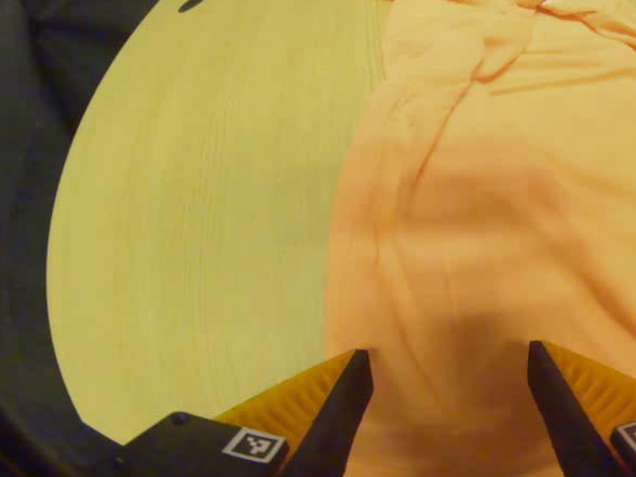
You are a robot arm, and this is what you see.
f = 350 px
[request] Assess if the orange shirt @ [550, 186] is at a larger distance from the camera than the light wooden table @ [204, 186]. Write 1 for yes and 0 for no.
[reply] 0
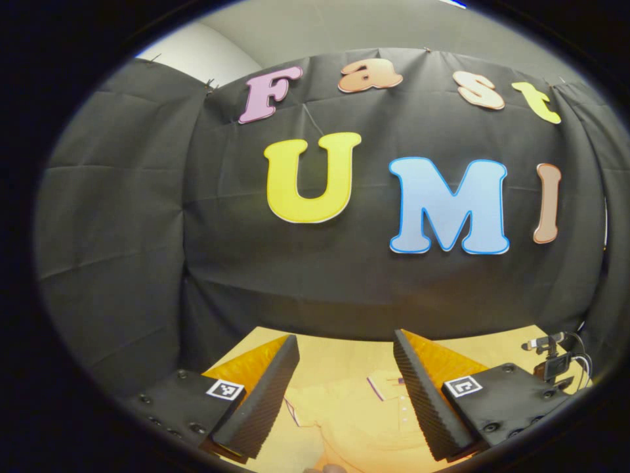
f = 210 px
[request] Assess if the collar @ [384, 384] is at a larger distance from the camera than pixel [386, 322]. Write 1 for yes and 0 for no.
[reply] 0
